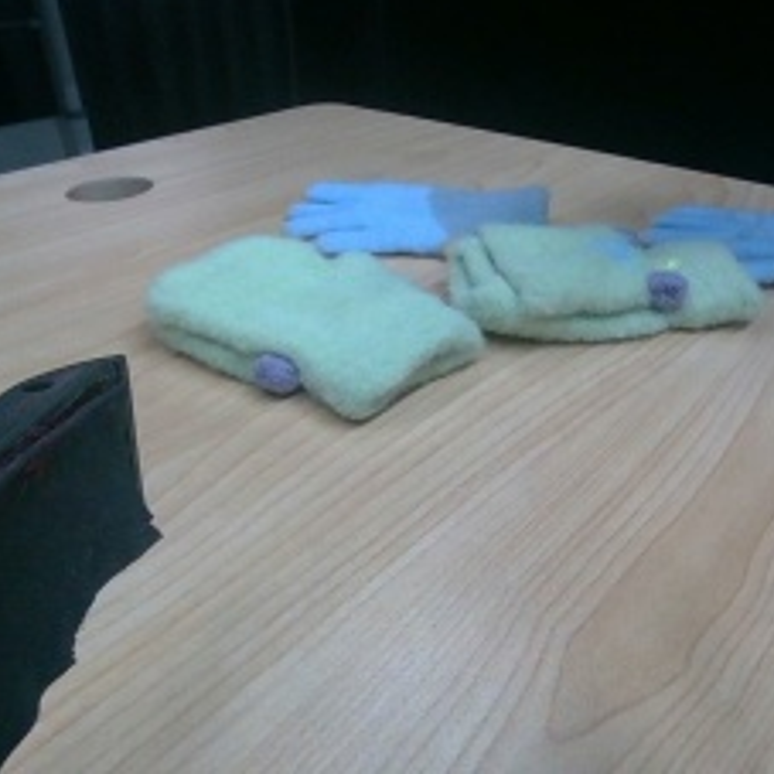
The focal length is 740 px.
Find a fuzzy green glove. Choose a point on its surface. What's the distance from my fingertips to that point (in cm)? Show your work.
Where the fingertips would meet: at (485, 414), depth: about 11.4 cm
Fuzzy green glove: at (305, 322), depth: about 25.0 cm
Forward = object depth - fingertip depth = 25.0 - 11.4 = 13.6 cm
Right of the fingertips: about -4.9 cm
Down from the fingertips: about -2.2 cm
Distance = sqrt(forward^2 + right^2 + down^2) = sqrt(13.6^2 + (-4.9)^2 + (-2.2)^2) = 14.6 cm
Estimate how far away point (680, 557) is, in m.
0.180
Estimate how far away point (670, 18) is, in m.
0.625
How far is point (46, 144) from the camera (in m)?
1.546
